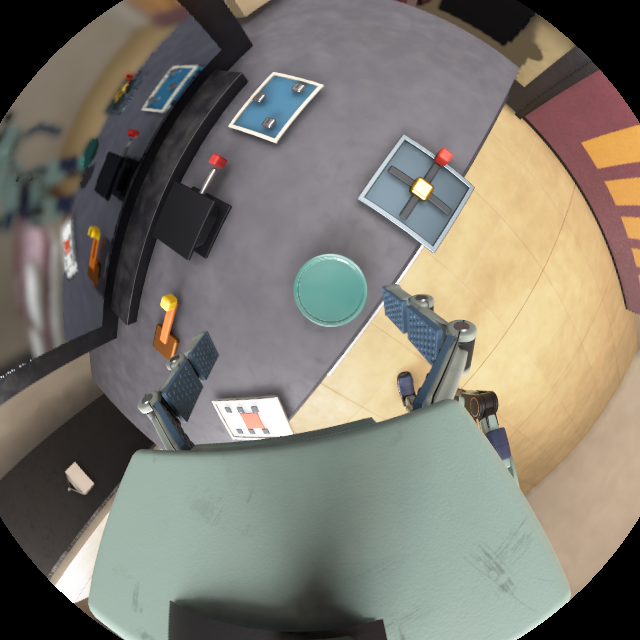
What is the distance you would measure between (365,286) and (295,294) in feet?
0.29

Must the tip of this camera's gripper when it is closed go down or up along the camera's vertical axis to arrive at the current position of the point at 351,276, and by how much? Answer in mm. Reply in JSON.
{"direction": "up", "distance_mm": 55}

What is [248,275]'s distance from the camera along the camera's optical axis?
12.50 inches

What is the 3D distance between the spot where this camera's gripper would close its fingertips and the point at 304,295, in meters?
0.12

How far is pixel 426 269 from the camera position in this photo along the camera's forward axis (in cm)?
100.1

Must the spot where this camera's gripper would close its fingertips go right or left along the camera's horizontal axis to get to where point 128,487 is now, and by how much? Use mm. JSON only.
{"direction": "left", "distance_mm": 31}

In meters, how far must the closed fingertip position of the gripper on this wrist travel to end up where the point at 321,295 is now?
0.12

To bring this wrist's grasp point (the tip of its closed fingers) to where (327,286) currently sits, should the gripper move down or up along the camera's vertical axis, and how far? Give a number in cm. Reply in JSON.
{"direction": "up", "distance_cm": 4.3}

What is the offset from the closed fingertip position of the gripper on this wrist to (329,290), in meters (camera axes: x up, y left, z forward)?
(0.038, -0.030, 0.107)

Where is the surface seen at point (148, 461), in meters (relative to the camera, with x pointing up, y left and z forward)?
(-0.038, 0.047, 0.040)

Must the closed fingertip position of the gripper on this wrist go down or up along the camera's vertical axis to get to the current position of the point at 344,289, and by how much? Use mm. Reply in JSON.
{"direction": "up", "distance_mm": 39}

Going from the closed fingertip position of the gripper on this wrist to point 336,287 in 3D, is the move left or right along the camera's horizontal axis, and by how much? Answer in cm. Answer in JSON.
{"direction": "right", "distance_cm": 3.9}

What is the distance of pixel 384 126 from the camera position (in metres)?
0.23

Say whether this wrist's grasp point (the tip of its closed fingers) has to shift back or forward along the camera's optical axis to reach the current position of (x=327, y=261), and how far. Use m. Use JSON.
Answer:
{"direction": "forward", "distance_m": 0.097}

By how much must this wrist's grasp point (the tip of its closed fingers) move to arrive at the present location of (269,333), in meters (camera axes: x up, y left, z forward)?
(-0.019, 0.058, 0.171)

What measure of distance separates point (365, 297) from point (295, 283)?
0.09 meters

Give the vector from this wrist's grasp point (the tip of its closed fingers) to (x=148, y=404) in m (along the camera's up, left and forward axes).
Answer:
(-0.042, 0.072, -0.080)

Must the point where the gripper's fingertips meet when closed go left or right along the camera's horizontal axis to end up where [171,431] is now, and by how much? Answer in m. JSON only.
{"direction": "left", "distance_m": 0.044}

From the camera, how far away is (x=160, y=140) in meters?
0.23

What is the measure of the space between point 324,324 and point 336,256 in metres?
0.09
